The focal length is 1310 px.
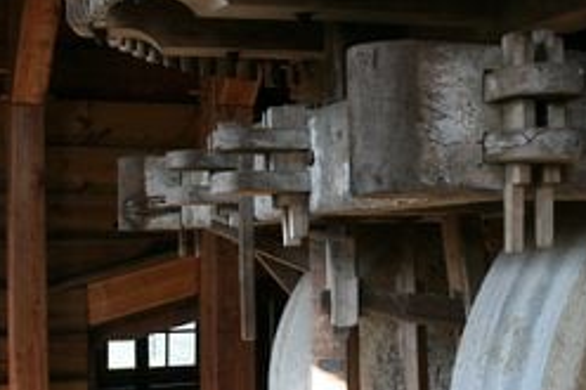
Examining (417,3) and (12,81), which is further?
(12,81)

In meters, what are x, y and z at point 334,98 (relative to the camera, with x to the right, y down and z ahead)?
(0.10, -0.23, 3.18)

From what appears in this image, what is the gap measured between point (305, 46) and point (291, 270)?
1.09m

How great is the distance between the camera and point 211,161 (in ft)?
8.79

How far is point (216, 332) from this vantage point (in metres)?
7.28

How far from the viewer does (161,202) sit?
3745 mm

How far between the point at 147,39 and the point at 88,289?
4331 millimetres

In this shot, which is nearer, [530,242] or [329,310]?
[530,242]

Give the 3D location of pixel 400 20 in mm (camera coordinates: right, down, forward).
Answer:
(251, -406, 3087)

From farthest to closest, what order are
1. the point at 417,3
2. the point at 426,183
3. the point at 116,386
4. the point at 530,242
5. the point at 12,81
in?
the point at 116,386, the point at 12,81, the point at 417,3, the point at 530,242, the point at 426,183

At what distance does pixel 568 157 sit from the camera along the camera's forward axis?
193cm

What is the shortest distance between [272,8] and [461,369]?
3.03ft

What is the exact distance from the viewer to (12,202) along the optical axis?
709 centimetres

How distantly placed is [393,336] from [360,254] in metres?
0.42

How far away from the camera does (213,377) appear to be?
7286 millimetres

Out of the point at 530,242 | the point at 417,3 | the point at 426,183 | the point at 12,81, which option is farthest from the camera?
the point at 12,81

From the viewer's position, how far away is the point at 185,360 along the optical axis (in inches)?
421

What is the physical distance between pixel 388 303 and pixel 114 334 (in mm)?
4702

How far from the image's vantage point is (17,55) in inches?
271

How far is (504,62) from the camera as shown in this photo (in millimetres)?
1975

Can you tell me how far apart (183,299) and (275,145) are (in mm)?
5275

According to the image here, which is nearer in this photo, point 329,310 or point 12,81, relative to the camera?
point 329,310

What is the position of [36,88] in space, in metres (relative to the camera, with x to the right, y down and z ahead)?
(-1.33, -0.55, 7.04)
